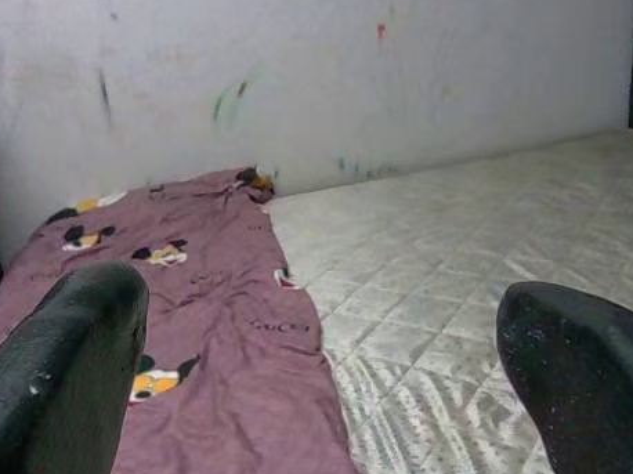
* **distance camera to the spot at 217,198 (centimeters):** 141
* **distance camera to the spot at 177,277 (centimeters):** 108
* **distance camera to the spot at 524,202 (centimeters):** 126
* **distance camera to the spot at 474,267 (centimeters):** 100
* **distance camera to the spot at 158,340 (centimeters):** 88
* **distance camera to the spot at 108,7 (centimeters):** 131
